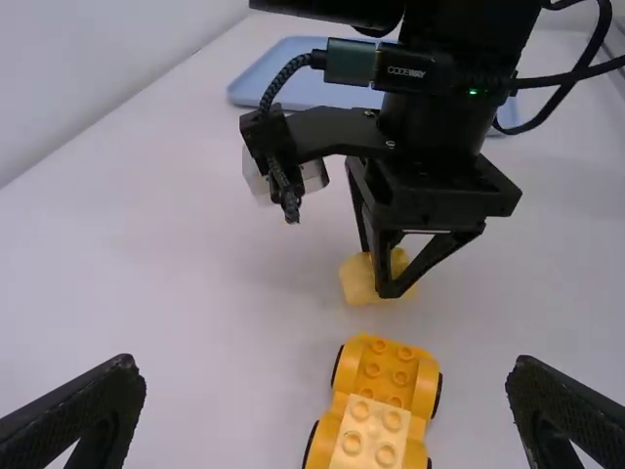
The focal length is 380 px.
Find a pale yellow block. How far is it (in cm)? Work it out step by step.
Pixel: (374, 427)
Edges: (339, 430), (405, 449)
Size in the image = √((405 - 339)² + (449 - 430)²) = 69 px
True size ≈ 3.2 cm
Distance = focal length · true size / size in the image = 380 · 3.2 / 69 = 17.6 cm
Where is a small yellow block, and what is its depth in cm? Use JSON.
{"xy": [356, 276], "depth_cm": 26.2}
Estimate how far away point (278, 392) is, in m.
0.23
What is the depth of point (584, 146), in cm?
43.0
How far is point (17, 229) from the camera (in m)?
0.34
